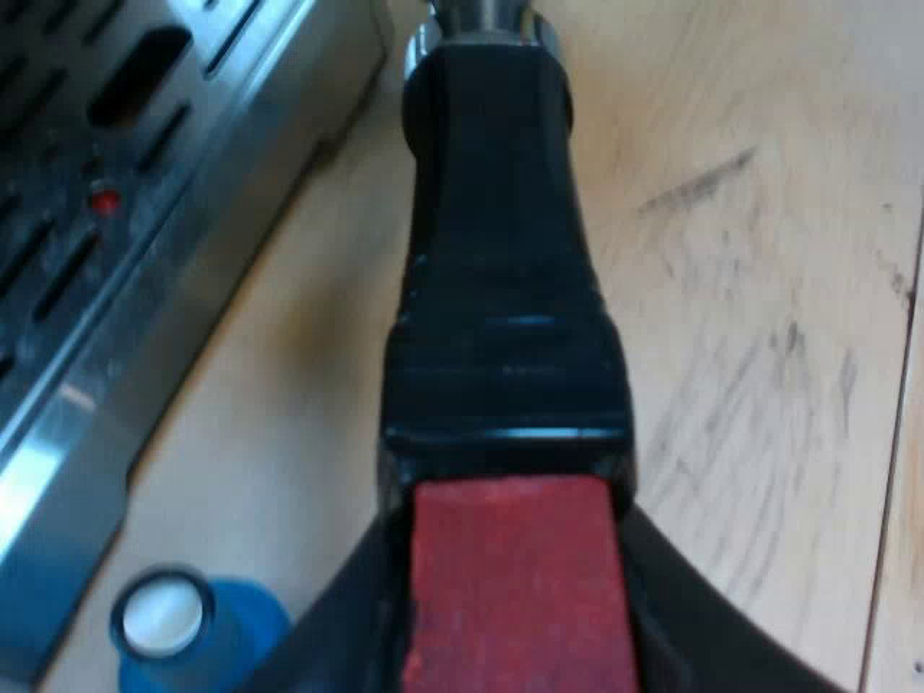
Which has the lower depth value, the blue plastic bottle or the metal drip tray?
the blue plastic bottle

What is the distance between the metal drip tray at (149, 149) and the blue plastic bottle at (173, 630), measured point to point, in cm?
approx. 16.3 cm

